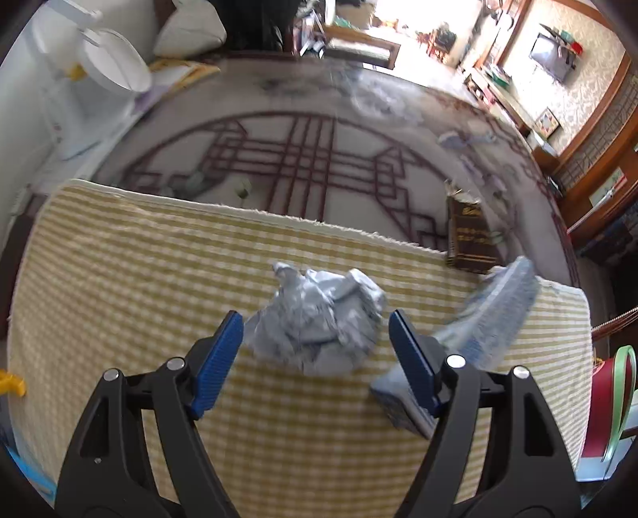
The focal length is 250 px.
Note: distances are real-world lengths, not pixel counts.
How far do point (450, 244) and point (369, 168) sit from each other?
104 mm

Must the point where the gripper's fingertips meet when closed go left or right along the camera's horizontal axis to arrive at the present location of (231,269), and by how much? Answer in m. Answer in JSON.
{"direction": "left", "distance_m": 0.058}

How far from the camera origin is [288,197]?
0.644 ft

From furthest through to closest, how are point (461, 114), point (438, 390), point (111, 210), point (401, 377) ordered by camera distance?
point (461, 114) → point (111, 210) → point (401, 377) → point (438, 390)

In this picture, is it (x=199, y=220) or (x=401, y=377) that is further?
(x=199, y=220)

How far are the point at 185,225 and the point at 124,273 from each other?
64mm

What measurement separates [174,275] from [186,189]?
0.265 feet

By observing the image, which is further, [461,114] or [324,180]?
[461,114]

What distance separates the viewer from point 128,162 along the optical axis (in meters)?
0.197

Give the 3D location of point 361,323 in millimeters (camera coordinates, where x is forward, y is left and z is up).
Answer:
(111, -21, -34)

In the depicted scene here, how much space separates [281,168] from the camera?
211 millimetres

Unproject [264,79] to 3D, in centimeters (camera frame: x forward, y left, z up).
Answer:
(29.7, 7.9, 25.7)

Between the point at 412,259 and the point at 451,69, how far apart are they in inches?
184.51

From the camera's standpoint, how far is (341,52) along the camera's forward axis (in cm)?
128.7

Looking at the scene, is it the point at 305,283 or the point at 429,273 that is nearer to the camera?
the point at 305,283

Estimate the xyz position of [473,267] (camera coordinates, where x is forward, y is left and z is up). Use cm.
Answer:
(17.5, -13.1, -1.5)

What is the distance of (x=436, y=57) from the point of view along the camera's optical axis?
3000 millimetres

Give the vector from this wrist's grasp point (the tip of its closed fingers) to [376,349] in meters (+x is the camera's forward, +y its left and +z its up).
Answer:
(0.018, -0.039, -0.030)

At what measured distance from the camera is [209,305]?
148 millimetres

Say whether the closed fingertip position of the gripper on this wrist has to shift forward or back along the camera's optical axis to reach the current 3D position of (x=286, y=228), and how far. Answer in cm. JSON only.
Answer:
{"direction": "forward", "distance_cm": 5.1}

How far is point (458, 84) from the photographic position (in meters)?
2.487

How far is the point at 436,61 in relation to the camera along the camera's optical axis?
2.946 meters

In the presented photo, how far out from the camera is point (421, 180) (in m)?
0.229

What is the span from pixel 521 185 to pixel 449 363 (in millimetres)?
370

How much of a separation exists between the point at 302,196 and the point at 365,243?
64mm

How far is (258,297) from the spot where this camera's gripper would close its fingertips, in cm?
4.5

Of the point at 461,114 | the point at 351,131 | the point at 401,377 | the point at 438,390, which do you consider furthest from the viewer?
the point at 461,114
